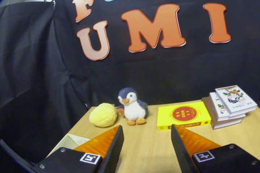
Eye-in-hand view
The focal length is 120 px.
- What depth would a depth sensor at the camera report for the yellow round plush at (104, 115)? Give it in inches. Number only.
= 22.3
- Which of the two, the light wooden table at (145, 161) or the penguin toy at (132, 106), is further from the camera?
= penguin toy
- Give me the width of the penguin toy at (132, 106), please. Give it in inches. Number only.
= 4.6
